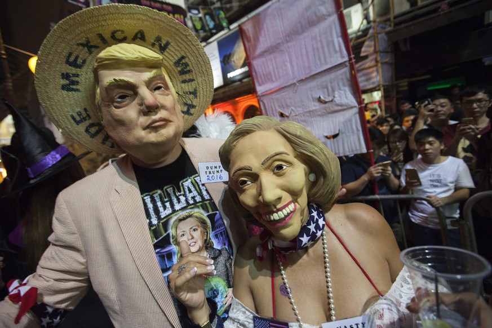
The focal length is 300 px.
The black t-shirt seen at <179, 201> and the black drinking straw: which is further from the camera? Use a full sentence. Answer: Of the black t-shirt seen at <179, 201> and the black drinking straw, the one farther from the camera is the black t-shirt.
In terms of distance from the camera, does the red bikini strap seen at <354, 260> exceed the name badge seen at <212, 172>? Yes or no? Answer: No
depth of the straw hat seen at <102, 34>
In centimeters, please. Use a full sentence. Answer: The estimated depth of the straw hat seen at <102, 34> from the camera is 72.5 centimetres.
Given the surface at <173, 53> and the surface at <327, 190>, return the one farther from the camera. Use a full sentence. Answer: Between the surface at <327, 190> and the surface at <173, 53>, the one that lies farther from the camera is the surface at <173, 53>.
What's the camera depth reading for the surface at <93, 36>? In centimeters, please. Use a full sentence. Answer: The distance between the lens and the surface at <93, 36> is 72.3 centimetres.
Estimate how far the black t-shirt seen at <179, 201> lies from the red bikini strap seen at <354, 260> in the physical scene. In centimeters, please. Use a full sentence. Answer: The distance from the red bikini strap seen at <354, 260> to the black t-shirt seen at <179, 201> is 43.2 centimetres.
